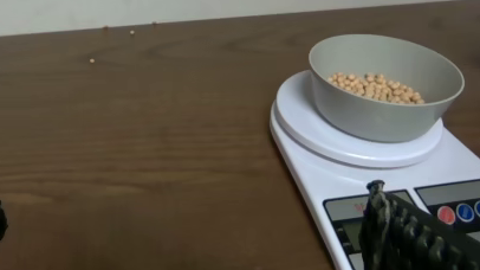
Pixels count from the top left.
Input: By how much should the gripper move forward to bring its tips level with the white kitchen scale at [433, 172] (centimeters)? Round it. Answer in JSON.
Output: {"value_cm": 17}
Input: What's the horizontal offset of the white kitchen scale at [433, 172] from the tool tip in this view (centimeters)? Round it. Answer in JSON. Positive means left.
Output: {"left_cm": -20}
